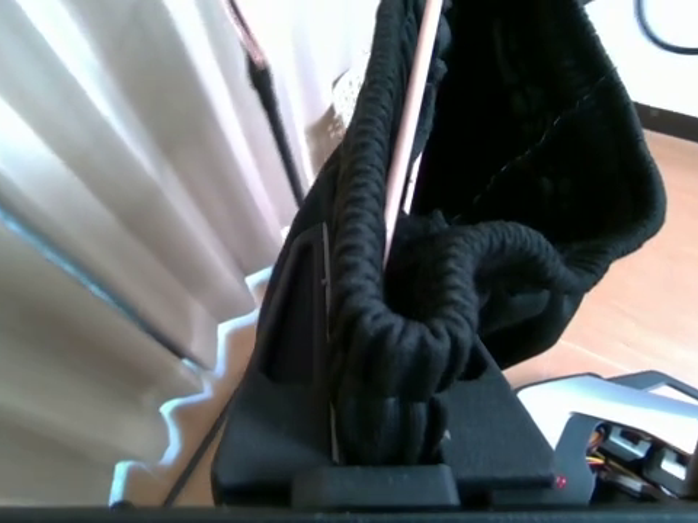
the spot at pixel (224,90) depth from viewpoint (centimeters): 103.2
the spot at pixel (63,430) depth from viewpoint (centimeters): 89.2
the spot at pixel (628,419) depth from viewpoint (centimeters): 94.7
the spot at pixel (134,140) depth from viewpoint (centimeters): 78.7
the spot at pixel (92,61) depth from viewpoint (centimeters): 68.2
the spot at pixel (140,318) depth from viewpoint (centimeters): 96.2
